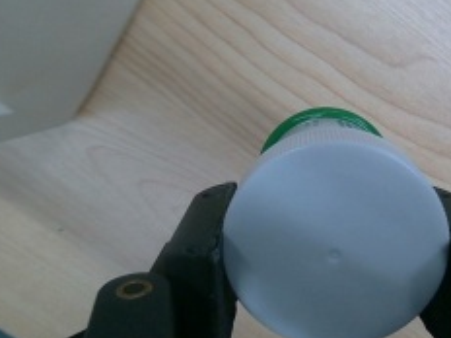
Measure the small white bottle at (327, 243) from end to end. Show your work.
True span ≈ 4.4 cm
Opposite edges: (259, 321), (404, 156)
Apparent span = sqrt((404 - 259)^2 + (321 - 156)^2) = 220 px
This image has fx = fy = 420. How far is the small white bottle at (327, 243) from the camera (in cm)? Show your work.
Distance = focal length * true span / apparent span = 420 * 4.4 / 220 = 8.4 cm
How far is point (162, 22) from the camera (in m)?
0.19
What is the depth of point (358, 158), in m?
0.08
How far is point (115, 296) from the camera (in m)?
0.07
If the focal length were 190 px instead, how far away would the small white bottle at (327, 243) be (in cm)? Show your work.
Distance = focal length * true span / apparent span = 190 * 4.4 / 220 = 3.8 cm
